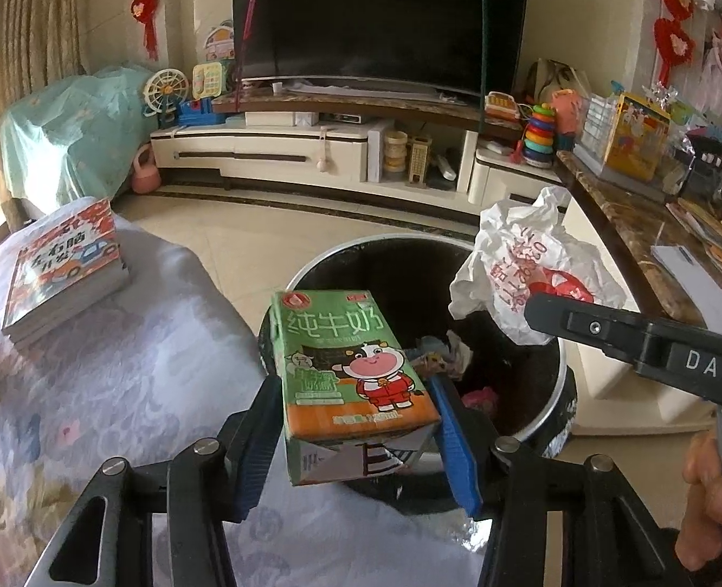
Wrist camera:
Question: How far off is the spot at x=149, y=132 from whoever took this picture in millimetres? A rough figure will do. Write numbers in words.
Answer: one thousand three hundred twenty-seven millimetres

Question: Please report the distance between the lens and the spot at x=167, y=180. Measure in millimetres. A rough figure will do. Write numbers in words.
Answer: one thousand four hundred eighty-seven millimetres

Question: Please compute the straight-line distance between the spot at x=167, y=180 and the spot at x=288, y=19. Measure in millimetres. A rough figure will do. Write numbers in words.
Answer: one thousand eight millimetres

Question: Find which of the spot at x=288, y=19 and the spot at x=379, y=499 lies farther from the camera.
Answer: the spot at x=288, y=19

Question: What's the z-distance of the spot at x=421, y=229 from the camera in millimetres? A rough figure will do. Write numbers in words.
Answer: one thousand two hundred fifteen millimetres

